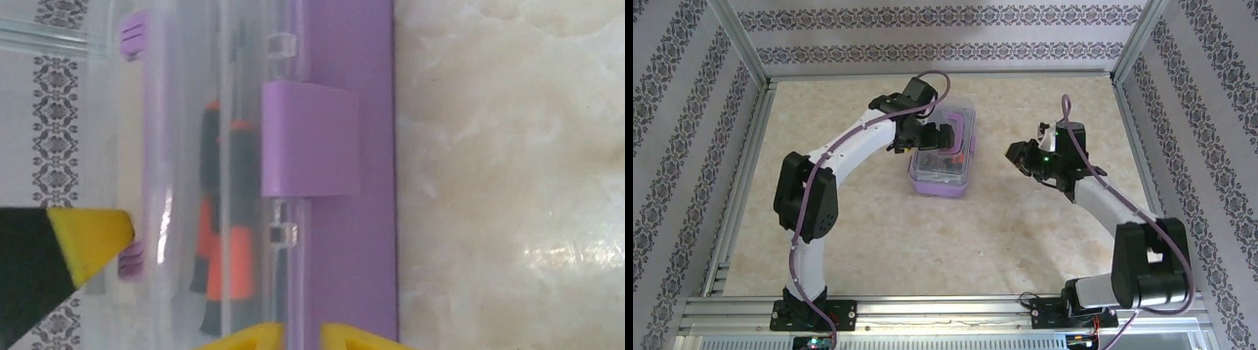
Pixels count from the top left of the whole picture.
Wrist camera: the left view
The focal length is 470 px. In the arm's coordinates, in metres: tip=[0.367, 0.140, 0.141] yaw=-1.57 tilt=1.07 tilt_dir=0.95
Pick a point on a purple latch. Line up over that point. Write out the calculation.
Purple latch: pixel (308, 141)
Going straight down, the gripper lands at: (596, 282)
Error right in the image: about -0.078 m
Error up in the image: about 0.056 m
Image right, in the arm's axes = (cos(yaw), sin(yaw)) = (cos(-1.57), sin(-1.57)) = (0.001, -1.000)
Image up, in the arm's axes = (-sin(yaw), cos(yaw)) = (1.000, 0.001)
Move = error right * image right + error up * image up = -0.078 * (0.001, -1.000) + 0.056 * (1.000, 0.001) = (0.056, 0.078) m
Target = tip + move = (0.367, 0.140) + (0.056, 0.078) = (0.423, 0.218) m
Length of the move = sqrt(0.056^2 + 0.078^2) = 0.096 m
Lined up already (within 0.02 m)? 0.096 >= 0.02, so no
